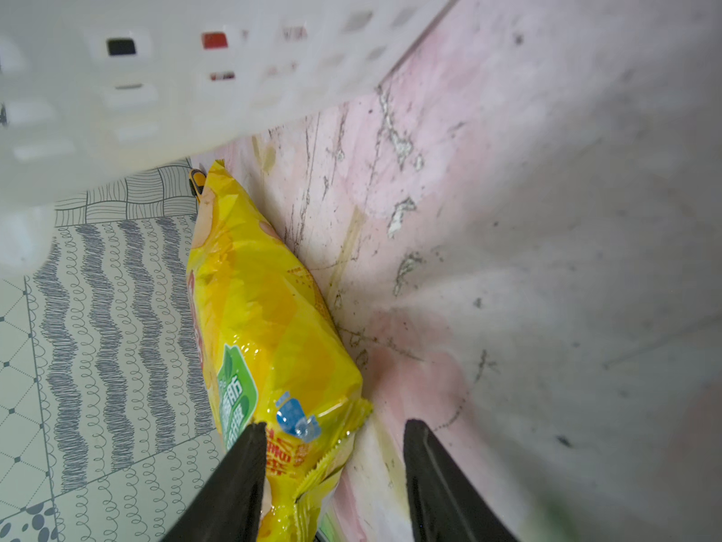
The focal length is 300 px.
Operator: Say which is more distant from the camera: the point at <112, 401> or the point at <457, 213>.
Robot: The point at <112, 401>.
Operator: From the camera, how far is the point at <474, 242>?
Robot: 9.0 centimetres.
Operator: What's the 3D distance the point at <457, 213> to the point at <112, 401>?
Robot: 56.0 centimetres.
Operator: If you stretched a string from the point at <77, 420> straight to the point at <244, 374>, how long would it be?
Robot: 48.1 centimetres.
